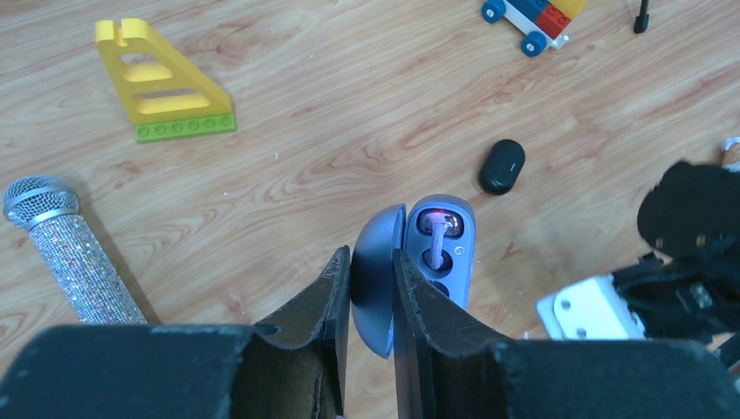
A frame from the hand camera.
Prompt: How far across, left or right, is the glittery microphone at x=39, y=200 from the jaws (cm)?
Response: Left 28.4cm

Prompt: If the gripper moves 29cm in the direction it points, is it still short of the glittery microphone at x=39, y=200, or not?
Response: No

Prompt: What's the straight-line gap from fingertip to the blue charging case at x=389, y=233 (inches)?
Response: About 0.9in

